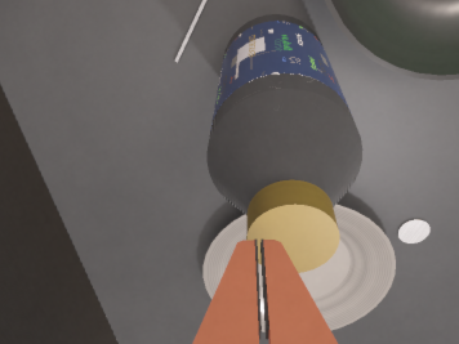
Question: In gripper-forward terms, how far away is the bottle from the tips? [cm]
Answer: The bottle is 4.6 centimeters ahead.

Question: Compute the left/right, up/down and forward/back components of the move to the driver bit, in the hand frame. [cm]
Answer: 2.6 centimeters to the left, 3.1 centimeters up and 17.0 centimeters forward, gripper frame.

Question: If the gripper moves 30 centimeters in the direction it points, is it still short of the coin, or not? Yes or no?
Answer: No.

